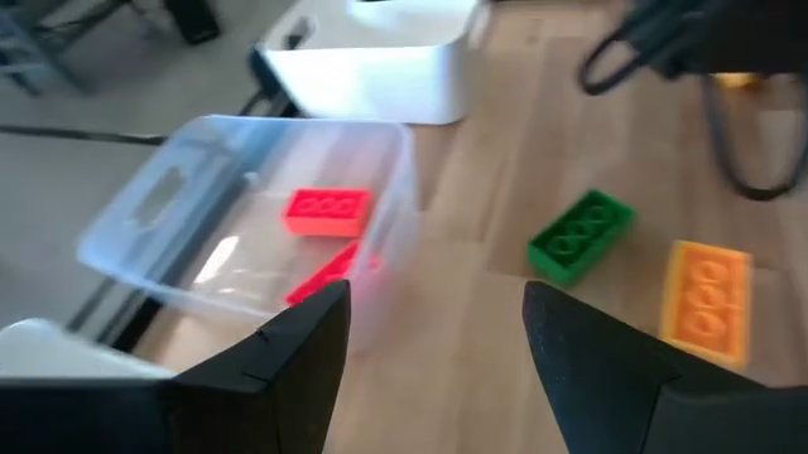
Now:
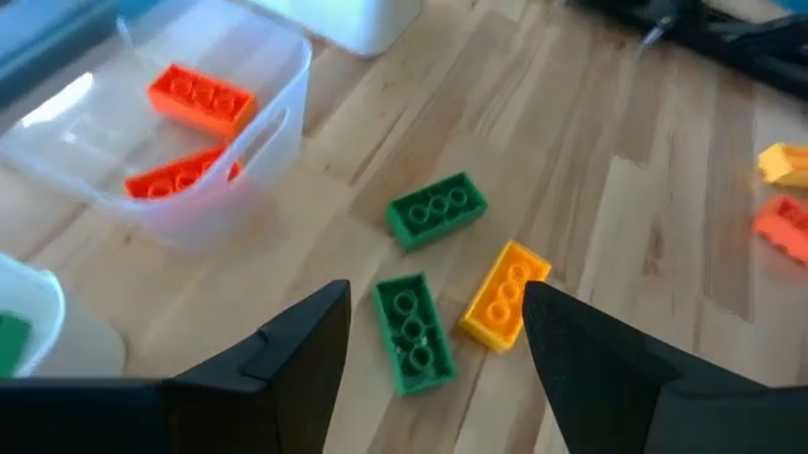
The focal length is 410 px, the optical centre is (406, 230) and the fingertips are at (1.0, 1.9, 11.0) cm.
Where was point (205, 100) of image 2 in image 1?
[329, 210]
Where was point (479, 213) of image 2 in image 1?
[629, 223]
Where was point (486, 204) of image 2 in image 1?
[633, 212]
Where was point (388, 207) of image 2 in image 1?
[527, 249]
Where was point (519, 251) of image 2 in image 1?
[696, 250]
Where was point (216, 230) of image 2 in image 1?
[371, 321]
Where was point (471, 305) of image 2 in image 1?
[663, 325]
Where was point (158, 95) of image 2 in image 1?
[291, 220]
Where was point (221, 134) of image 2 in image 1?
[349, 233]
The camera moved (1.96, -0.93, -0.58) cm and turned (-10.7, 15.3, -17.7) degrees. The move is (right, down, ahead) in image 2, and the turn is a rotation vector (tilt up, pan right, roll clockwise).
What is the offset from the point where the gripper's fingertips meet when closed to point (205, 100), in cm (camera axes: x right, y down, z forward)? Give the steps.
Same point in image 1: (329, 210)
Lens distortion: small, but there's too little parallax to triangulate reliably
Depth ~ 28.2 cm
Right of the camera ~ -14.0 cm
Down from the camera ~ -9.1 cm
Offset = (right, down, depth) - fingertips = (-14.0, -9.1, 28.2) - (1.0, 1.9, 11.0) = (-15.0, -11.0, 17.2) cm
Would the fingertips close on that exact spot? no
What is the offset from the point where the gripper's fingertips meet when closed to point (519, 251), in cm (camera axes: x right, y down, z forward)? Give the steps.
Same point in image 1: (696, 250)
Lens distortion: small, but there's too little parallax to triangulate reliably
Depth ~ 27.0 cm
Right of the camera = (x - centre x) * depth / focal length = (519 - 406) * 27.0 / 410 = 7.4 cm
Down from the camera = (y - centre y) * depth / focal length = (251 - 230) * 27.0 / 410 = 1.4 cm
Offset = (right, down, depth) - fingertips = (7.4, 1.4, 27.0) - (1.0, 1.9, 11.0) = (6.4, -0.5, 16.0) cm
Would the fingertips close on that exact spot? no
